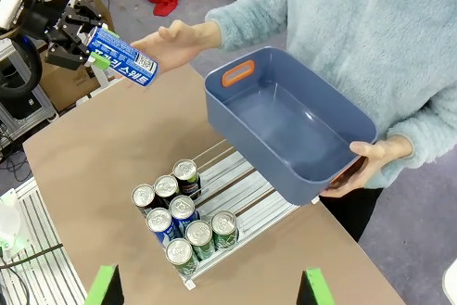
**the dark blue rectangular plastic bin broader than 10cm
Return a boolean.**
true

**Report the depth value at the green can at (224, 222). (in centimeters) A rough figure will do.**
64

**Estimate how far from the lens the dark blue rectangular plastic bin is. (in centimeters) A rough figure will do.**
61

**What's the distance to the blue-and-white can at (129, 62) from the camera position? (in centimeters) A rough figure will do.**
52

